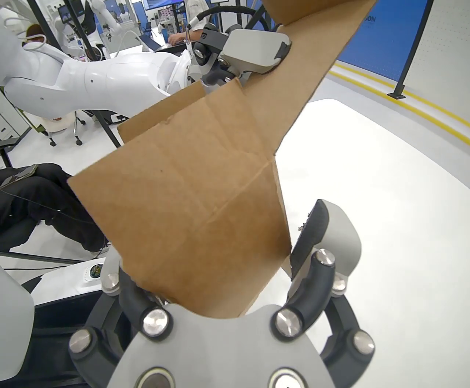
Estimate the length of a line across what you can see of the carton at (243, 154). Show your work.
Physical span ≈ 12.7 cm
Edge pixels: (129, 275), (336, 57)
Apparent span = √((336 − 129)² + (275 − 57)²) = 301 px
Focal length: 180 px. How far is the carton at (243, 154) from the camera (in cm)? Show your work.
Depth = focal length × physical span / apparent span = 180 × 12.7 / 301 = 7.6 cm
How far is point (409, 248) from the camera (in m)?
0.252
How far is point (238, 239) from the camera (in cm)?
9.1
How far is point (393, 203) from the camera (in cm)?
30.7
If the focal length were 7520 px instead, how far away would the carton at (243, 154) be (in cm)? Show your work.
Depth = focal length × physical span / apparent span = 7520 × 12.7 / 301 = 317.3 cm
